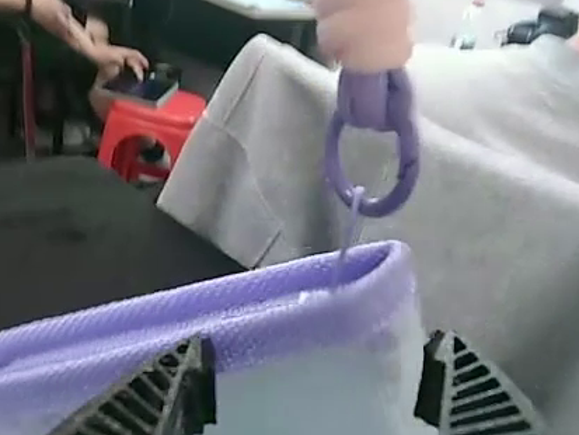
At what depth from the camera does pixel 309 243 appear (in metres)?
0.58

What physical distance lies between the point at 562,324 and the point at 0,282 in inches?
16.88

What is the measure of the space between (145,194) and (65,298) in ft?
0.65

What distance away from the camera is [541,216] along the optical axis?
1.526ft

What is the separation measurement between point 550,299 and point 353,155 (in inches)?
7.35

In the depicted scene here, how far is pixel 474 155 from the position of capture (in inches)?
19.25

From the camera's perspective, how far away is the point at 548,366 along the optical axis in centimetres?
47.7

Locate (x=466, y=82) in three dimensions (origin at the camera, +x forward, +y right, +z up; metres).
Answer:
(0.539, 0.145, 0.111)

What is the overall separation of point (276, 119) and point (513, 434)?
51.1 cm

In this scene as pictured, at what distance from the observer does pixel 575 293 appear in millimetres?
461

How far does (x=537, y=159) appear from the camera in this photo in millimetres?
500

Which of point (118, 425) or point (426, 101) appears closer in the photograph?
point (118, 425)

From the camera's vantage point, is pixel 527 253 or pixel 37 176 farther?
pixel 37 176

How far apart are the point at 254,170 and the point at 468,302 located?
0.775 feet

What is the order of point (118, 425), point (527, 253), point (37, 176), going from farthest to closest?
point (37, 176) → point (527, 253) → point (118, 425)

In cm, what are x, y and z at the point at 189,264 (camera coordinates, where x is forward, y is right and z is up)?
(58.9, -9.3, -4.4)

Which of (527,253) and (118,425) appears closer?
(118,425)

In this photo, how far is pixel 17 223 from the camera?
57.3cm

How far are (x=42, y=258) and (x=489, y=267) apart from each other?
0.37 m

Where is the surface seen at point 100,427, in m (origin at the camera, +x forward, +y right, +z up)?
(0.100, -0.030, -0.034)

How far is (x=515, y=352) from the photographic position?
48.8cm

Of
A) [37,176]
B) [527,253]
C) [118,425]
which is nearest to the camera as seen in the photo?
[118,425]

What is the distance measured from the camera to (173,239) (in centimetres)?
61.6
